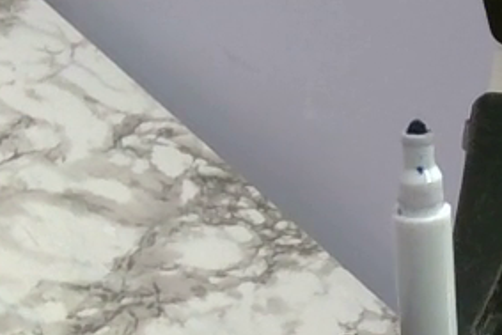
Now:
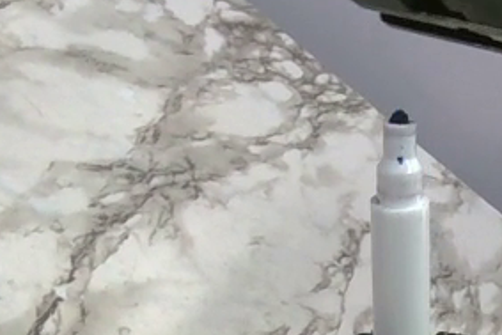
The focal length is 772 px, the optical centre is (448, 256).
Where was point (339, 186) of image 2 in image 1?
[286, 315]
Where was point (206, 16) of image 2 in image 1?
[185, 170]
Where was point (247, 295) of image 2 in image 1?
out of view
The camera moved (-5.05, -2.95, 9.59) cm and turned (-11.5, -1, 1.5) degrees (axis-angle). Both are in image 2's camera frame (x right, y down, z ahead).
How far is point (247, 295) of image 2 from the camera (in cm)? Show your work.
Same point in image 1: out of view, so can't triangulate
Estimated depth ~ 46.8 cm
